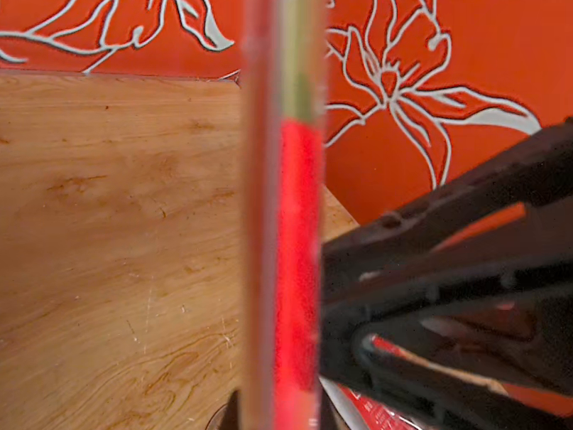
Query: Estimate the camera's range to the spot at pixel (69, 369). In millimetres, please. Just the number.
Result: 325
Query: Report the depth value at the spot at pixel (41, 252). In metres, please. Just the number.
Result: 0.366
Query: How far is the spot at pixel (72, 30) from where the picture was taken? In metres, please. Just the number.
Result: 0.516
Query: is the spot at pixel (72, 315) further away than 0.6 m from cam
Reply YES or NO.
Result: NO
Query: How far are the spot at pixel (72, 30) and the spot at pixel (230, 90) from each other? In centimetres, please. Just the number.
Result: 26.2
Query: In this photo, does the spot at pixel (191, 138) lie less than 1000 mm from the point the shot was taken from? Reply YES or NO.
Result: YES
